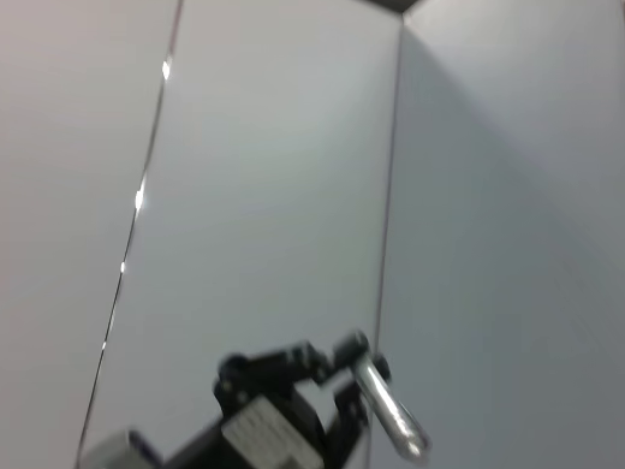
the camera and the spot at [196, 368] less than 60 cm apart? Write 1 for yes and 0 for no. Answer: 0
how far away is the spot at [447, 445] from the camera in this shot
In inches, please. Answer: 32.8
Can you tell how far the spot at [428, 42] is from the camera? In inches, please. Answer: 45.9
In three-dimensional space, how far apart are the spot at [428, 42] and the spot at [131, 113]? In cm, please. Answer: 49.4
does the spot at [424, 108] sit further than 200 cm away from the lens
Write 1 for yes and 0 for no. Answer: 0
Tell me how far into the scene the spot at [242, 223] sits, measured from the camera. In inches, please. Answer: 38.5
